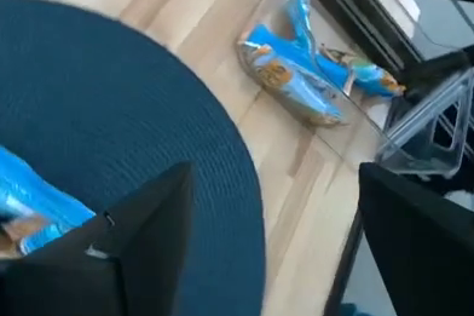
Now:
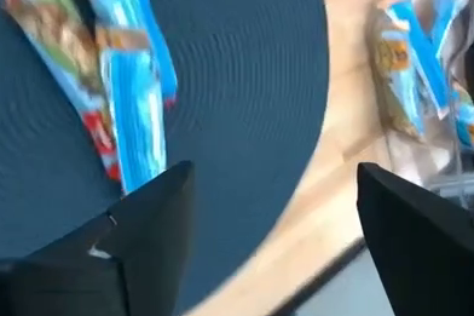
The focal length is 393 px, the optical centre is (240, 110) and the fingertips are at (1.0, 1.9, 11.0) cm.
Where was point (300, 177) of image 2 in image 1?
[263, 222]
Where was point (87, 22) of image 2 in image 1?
out of view
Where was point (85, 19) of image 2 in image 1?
out of view
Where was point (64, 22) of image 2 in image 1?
out of view
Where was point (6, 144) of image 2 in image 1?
out of view
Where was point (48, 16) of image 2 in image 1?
out of view
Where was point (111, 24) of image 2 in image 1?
[14, 216]
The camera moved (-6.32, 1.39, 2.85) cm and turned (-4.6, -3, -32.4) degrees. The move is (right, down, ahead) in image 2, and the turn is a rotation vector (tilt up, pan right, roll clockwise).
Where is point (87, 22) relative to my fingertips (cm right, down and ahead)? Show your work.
Same point in image 1: out of view, so can't triangulate
Estimated depth ≈ 22.5 cm
Right of the camera = (x − centre x) × depth ÷ focal length = (87 − 240) × 22.5 ÷ 393 = -8.8 cm
Down from the camera = (y − centre y) × depth ÷ focal length = (22 − 110) × 22.5 ÷ 393 = -5.0 cm
From the fingertips = (right, down, depth) − fingertips = (-8.8, -5.0, 22.5) − (1.0, 1.9, 11.0) = (-9.8, -6.9, 11.5) cm
Would the fingertips close on that exact spot? no
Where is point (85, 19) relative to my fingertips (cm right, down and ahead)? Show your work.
Same point in image 1: out of view, so can't triangulate
Estimated depth ≈ 22.5 cm
Right of the camera = (x − centre x) × depth ÷ focal length = (85 − 240) × 22.5 ÷ 393 = -8.9 cm
Down from the camera = (y − centre y) × depth ÷ focal length = (19 − 110) × 22.5 ÷ 393 = -5.2 cm
From the fingertips = (right, down, depth) − fingertips = (-8.9, -5.2, 22.5) − (1.0, 1.9, 11.0) = (-9.9, -7.1, 11.5) cm
Would the fingertips close on that exact spot? no
